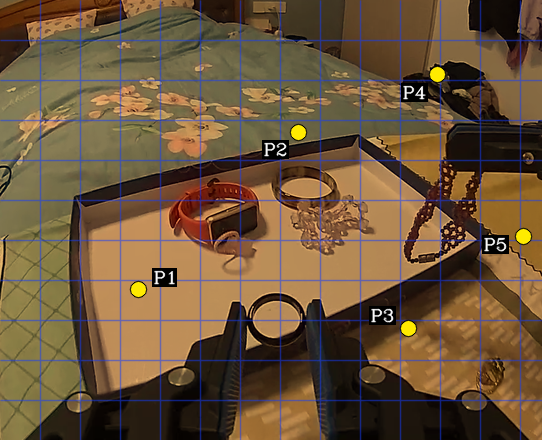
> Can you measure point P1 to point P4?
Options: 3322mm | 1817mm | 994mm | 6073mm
1817mm
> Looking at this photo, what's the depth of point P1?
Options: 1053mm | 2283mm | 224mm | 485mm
224mm
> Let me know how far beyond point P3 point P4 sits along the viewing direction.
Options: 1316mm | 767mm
1316mm
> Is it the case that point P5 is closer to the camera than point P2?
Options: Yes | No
Yes
